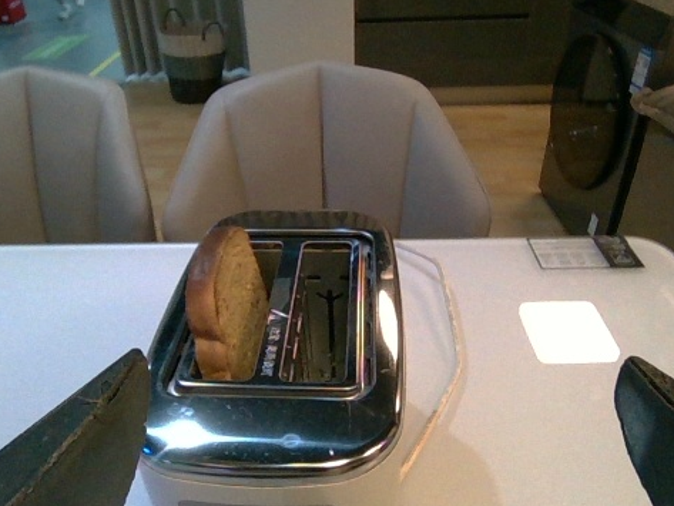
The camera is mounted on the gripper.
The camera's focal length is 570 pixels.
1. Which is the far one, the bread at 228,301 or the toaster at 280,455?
The bread
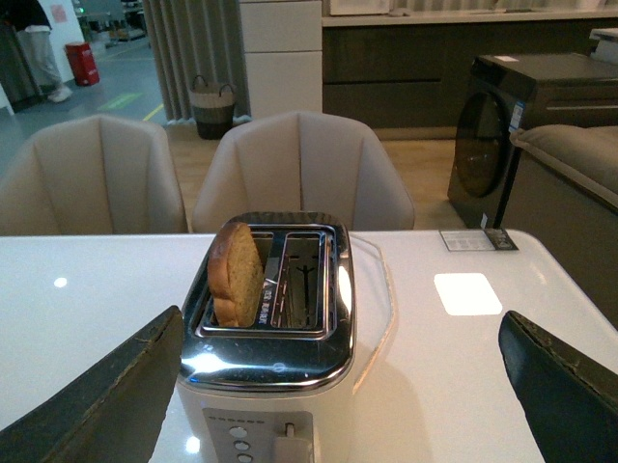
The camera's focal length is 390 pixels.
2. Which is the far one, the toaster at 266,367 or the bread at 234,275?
The bread
